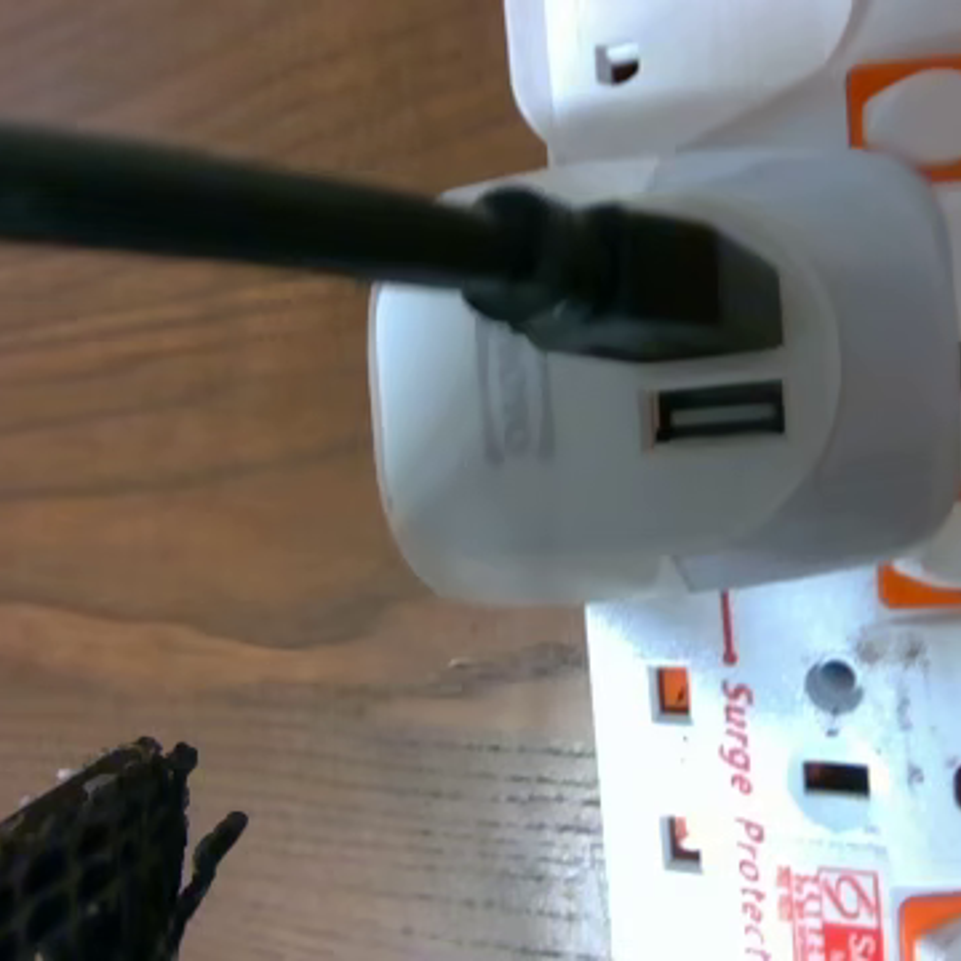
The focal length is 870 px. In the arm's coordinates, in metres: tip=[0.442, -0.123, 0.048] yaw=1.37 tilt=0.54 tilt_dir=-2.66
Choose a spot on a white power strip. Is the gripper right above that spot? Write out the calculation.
White power strip: pixel (823, 706)
Where the gripper would land: (668, 708)
Offset right in the picture ≈ 0.023 m
Offset up in the picture ≈ 0.004 m
Picture right, in the arm's axes = (cos(yaw), sin(yaw)) = (cos(1.37), sin(1.37)) = (0.199, 0.980)
Picture up, in the arm's axes = (-sin(yaw), cos(yaw)) = (-0.980, 0.199)
Move = offset right · picture right + offset up · picture up = 0.023 · (0.199, 0.980) + 0.004 · (-0.980, 0.199) = (0.001, 0.023) m
New position = tip + move = (0.442, -0.123) + (0.001, 0.023) = (0.443, -0.100) m
Distance to move = √(0.001² + 0.023²) = 0.023 m
Lined up (within 0.02 m)? 0.023 ≥ 0.02, so no
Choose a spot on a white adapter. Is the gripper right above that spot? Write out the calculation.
White adapter: pixel (593, 479)
Where the gripper would land: (668, 708)
Offset right in the picture ≈ 0.002 m
Offset up in the picture ≈ 0.035 m
Picture right, in the arm's axes = (cos(yaw), sin(yaw)) = (cos(1.37), sin(1.37)) = (0.199, 0.980)
Picture up, in the arm's axes = (-sin(yaw), cos(yaw)) = (-0.980, 0.199)
Move = offset right · picture right + offset up · picture up = 0.002 · (0.199, 0.980) + 0.035 · (-0.980, 0.199) = (-0.034, 0.009) m
New position = tip + move = (0.442, -0.123) + (-0.034, 0.009) = (0.408, -0.114) m
Distance to move = √((-0.034)² + 0.009²) = 0.035 m
Lined up (within 0.02 m)? 0.035 ≥ 0.02, so no
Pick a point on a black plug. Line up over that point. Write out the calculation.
Black plug: pixel (639, 289)
Where the gripper would land: (668, 708)
Offset right in the picture ≈ 0.017 m (measured in the arm's xy plane; from this camera angle, the point appears left of the landing spot)
Offset up in the picture ≈ 0.048 m
Picture right, in the arm's axes = (cos(yaw), sin(yaw)) = (cos(1.37), sin(1.37)) = (0.199, 0.980)
Picture up, in the arm's axes = (-sin(yaw), cos(yaw)) = (-0.980, 0.199)
Move = offset right · picture right + offset up · picture up = 0.017 · (0.199, 0.980) + 0.048 · (-0.980, 0.199) = (-0.044, 0.026) m
New position = tip + move = (0.442, -0.123) + (-0.044, 0.026) = (0.398, -0.097) m
Distance to move = √((-0.044)² + 0.026²) = 0.051 m
Lined up before moving (within 0.02 m)? 0.051 ≥ 0.02, so no
